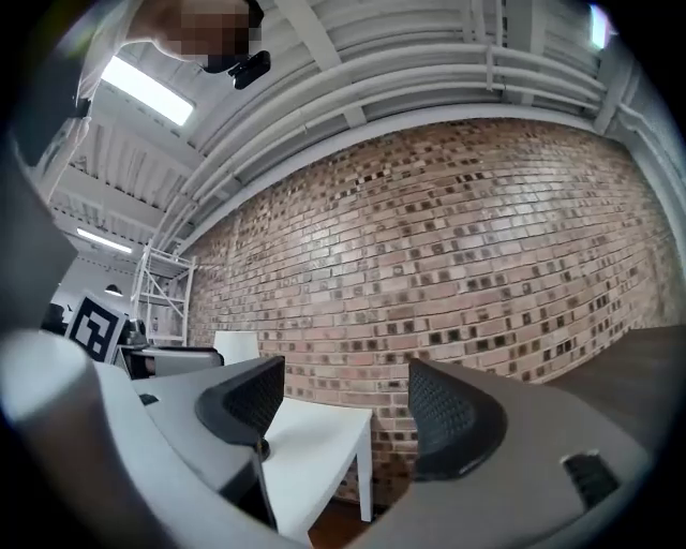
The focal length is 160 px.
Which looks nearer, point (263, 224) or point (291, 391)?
point (291, 391)

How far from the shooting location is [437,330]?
0.576m

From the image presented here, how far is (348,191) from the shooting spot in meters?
0.913

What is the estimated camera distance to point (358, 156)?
96.9cm

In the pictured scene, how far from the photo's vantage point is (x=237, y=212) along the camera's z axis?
1408 millimetres

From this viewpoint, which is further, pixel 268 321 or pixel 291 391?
pixel 268 321

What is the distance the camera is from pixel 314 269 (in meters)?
0.864

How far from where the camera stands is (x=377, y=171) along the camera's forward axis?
2.868 ft

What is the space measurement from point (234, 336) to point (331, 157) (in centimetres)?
130.0

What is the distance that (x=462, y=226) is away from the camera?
0.624 meters

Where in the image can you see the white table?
[312, 444]

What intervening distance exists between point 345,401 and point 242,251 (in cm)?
127.1

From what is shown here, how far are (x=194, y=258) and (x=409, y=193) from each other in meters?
2.315

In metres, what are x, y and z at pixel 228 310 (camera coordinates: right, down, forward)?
(-0.903, 0.260, 1.084)

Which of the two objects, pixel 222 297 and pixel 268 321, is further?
pixel 222 297

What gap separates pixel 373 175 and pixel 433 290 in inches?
29.33

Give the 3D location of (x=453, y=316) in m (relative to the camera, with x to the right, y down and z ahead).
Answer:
(0.433, 0.159, 0.564)

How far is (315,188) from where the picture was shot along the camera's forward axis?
103.2 cm
